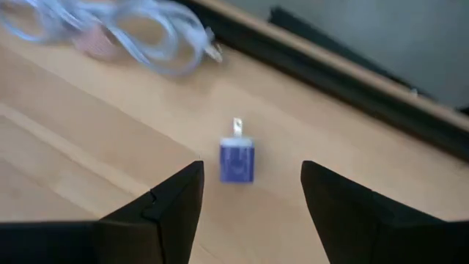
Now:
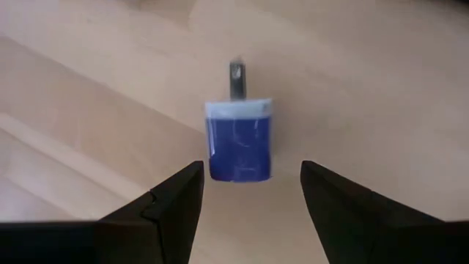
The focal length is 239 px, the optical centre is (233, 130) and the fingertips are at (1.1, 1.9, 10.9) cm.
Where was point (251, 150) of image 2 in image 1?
[244, 164]
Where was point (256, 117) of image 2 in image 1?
[248, 146]
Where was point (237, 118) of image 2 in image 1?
[237, 146]
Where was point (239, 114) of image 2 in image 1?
[238, 144]
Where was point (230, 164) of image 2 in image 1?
[231, 171]
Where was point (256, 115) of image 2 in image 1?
[248, 145]
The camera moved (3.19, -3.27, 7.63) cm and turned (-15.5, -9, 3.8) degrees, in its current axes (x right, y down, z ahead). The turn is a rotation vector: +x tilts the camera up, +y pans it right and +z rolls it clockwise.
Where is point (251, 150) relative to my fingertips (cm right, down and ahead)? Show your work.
Same point in image 1: (244, 164)
Lens distortion: small
With the camera's turn undone = (244, 164) rotated by (15.5, 9, -3.8) degrees = (282, 97)
Shift in y = 97 − 150 = -53 px
Pixels from centre = 97 − 130 = -33 px
Depth = (focal length × move down − pixels from centre × move ahead) ÷ shift = (239 × (-3.27) − (-33) × 7.63) ÷ (-53) = (-781.53 − (-251.79)) ÷ (-53) = -529.74 ÷ (-53) = 10.0 cm
Right of the camera = (x − centre x) × depth ÷ focal length = (251 − 233) × 10.0 ÷ 239 = 0.8 cm
Down from the camera = (y − centre y) × depth ÷ focal length = (150 − 130) × 10.0 ÷ 239 = 0.8 cm
Offset = (right, down, depth) − fingertips = (0.8, 0.8, 10.0) − (1.1, 1.9, 10.9) = (-0.3, -1.1, -0.9) cm
Would closing now pinch that exact spot? maybe
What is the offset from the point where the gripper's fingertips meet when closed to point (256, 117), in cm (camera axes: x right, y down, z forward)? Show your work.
Same point in image 1: (248, 146)
Lens distortion: small
With the camera's turn undone = (248, 146) rotated by (15.5, 9, -3.8) degrees = (286, 78)
Shift in y = 78 − 117 = -39 px
Pixels from centre = 78 − 130 = -52 px
Depth = (focal length × move down − pixels from centre × move ahead) ÷ shift = (239 × (-3.27) − (-52) × 7.63) ÷ (-39) = (-781.53 − (-396.76)) ÷ (-39) = -384.77 ÷ (-39) = 9.9 cm
Right of the camera = (x − centre x) × depth ÷ focal length = (256 − 233) × 9.9 ÷ 239 = 1.0 cm
Down from the camera = (y − centre y) × depth ÷ focal length = (117 − 130) × 9.9 ÷ 239 = -0.5 cm
Offset = (right, down, depth) − fingertips = (1.0, -0.5, 9.9) − (1.1, 1.9, 10.9) = (-0.1, -2.4, -1.0) cm
Would closing now pinch that exact spot? no
